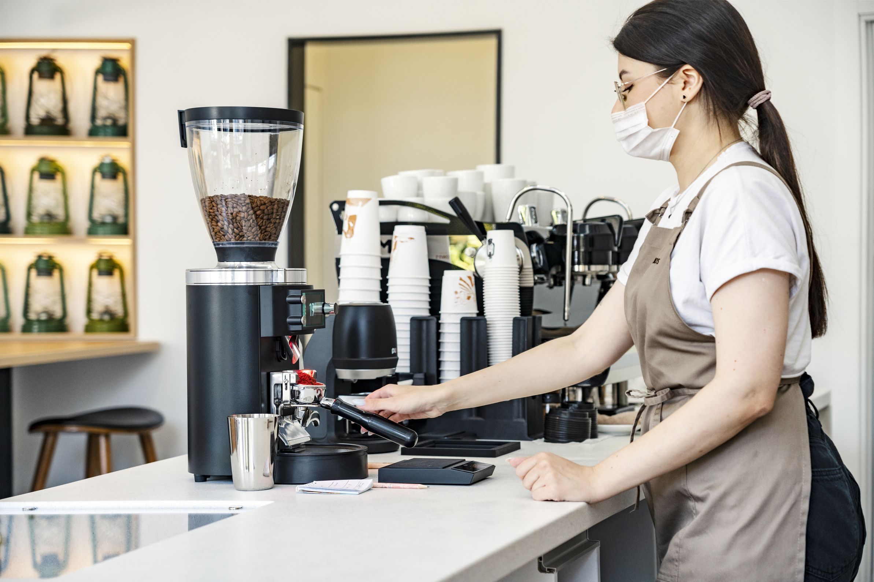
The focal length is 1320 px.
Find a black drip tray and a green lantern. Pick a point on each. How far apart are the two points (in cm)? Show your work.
Black drip tray: pixel (462, 447), depth ~ 225.9 cm
Green lantern: pixel (44, 297), depth ~ 466.8 cm
Offset in the image plane ~ 145.3 cm
Depth offset = 466.8 - 225.9 = 240.9 cm
Straight-line distance = sqrt(offset in the image plane**2 + depth offset**2) = sqrt(145.3**2 + 240.9**2) = 281.3 cm
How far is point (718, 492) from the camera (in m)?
1.827
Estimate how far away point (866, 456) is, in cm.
371.9
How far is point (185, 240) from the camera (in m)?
4.560
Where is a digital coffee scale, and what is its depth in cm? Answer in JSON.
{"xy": [436, 471], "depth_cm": 197.9}
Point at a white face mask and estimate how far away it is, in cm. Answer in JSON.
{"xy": [643, 132], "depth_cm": 197.2}
